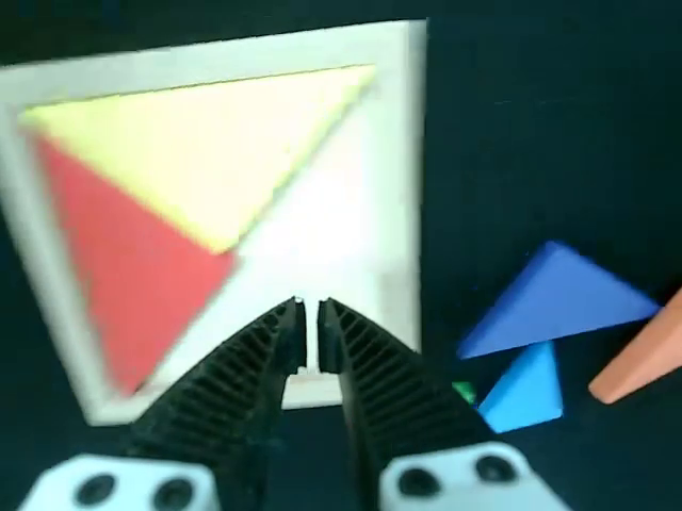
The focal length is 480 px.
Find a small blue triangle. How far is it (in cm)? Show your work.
Position in the image: (528, 389)
Opposite edges: (486, 396), (558, 378)
Size in pixels = √((558 - 486)² + (396 - 378)²) = 74 px
Physical size ≈ 2.7 cm
Distance = focal length × physical size / size in pixels = 480 × 2.7 / 74 = 17.5 cm
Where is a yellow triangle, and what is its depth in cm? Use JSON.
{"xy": [214, 149], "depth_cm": 14.1}
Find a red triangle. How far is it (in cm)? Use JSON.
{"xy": [118, 257], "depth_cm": 15.8}
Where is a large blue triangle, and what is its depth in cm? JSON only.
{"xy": [549, 299], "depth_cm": 16.1}
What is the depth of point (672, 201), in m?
0.155
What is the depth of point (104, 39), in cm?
12.9
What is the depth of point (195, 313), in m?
0.167
